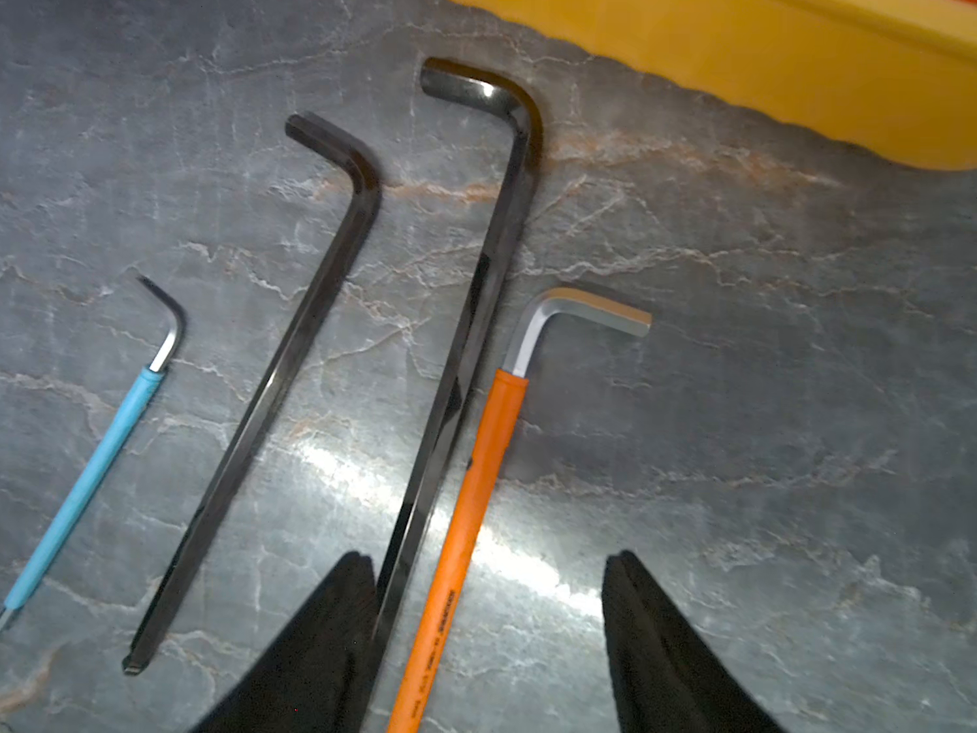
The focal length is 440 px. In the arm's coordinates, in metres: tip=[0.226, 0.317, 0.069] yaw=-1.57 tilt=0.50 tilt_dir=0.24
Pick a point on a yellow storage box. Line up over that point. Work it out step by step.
Yellow storage box: pixel (909, 72)
Spot straight below the gripper: (504, 497)
Gap right in the image ~ 0.091 m
Gap up in the image ~ 0.105 m
Image right, in the arm's axes = (cos(yaw), sin(yaw)) = (cos(-1.57), sin(-1.57)) = (0.001, -1.000)
Image up, in the arm's axes = (-sin(yaw), cos(yaw)) = (1.000, 0.001)
Move = gap right * image right + gap up * image up = 0.091 * (0.001, -1.000) + 0.105 * (1.000, 0.001) = (0.105, -0.091) m
Target = tip + move = (0.226, 0.317) + (0.105, -0.091) = (0.331, 0.226) m
Distance to move = sqrt(0.105**2 + (-0.091)**2) = 0.139 m
Lined up before moving (within 0.02 m)? 0.139 >= 0.02, so no
